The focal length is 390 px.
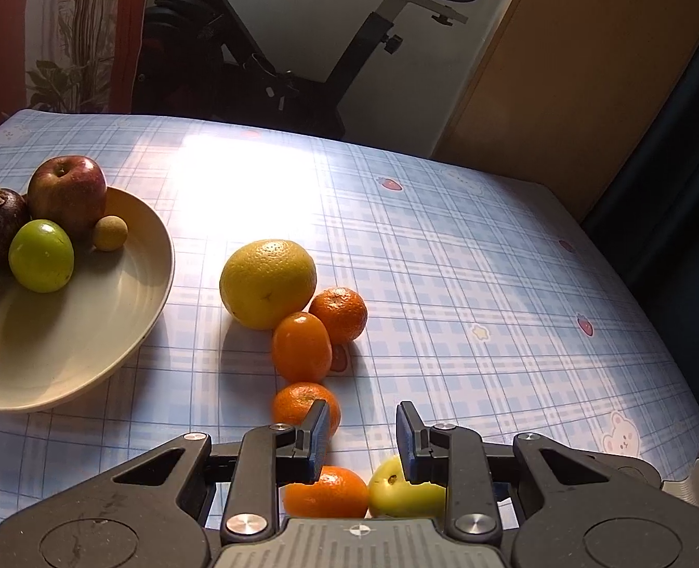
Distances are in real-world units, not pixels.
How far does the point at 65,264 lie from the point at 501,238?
413mm

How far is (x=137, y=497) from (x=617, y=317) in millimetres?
499

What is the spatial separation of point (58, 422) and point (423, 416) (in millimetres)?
214

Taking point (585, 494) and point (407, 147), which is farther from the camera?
point (407, 147)

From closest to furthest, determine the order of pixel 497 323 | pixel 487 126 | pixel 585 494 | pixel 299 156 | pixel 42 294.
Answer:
pixel 585 494 < pixel 42 294 < pixel 497 323 < pixel 299 156 < pixel 487 126

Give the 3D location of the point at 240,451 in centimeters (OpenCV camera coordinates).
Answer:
(-2.7, 4.0, 8.5)

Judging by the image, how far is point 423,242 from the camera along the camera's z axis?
35.9cm

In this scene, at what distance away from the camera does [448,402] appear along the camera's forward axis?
24.0 cm

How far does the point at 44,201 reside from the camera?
190 millimetres

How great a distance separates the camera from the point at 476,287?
13.18 inches

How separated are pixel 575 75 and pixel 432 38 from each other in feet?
1.77

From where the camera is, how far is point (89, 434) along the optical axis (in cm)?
15.7

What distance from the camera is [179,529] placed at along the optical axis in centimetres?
5.3

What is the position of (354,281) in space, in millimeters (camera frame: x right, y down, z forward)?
(3, -2, 294)

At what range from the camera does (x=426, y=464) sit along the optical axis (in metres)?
0.09

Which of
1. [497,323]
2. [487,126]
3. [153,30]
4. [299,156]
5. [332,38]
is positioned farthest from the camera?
[332,38]

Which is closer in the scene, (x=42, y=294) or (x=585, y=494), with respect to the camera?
(x=585, y=494)

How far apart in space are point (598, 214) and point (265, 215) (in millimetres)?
608

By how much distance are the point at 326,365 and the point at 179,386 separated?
0.08 metres

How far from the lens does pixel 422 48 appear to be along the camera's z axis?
0.92m

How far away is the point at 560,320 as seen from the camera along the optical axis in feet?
1.13

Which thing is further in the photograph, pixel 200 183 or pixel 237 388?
pixel 200 183

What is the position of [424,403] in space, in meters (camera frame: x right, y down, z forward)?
(0.047, 0.075, 0.235)
